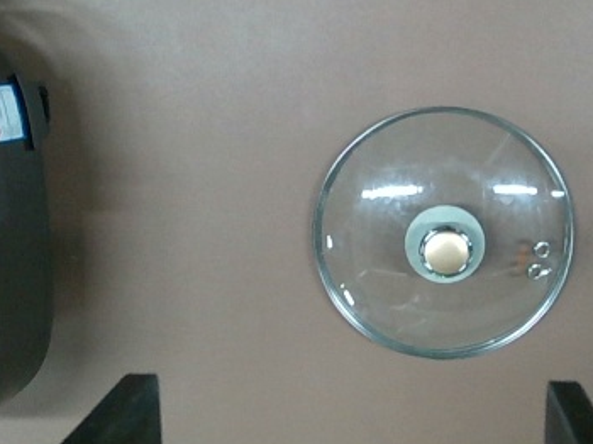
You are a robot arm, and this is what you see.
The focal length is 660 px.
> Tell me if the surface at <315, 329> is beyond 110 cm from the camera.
no
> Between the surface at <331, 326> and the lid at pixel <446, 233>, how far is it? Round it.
16 cm
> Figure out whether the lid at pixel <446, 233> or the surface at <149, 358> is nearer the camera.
the lid at pixel <446, 233>
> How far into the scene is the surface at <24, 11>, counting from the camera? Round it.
63 cm
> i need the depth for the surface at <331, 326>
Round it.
64 cm
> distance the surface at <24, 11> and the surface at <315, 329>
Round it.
40 cm
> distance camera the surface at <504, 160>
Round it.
58 cm
